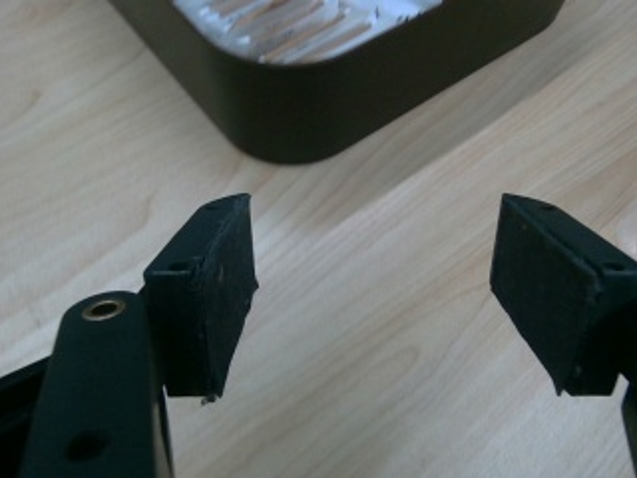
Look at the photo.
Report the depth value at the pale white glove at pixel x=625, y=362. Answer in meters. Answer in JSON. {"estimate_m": null}
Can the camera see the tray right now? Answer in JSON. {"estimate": true}
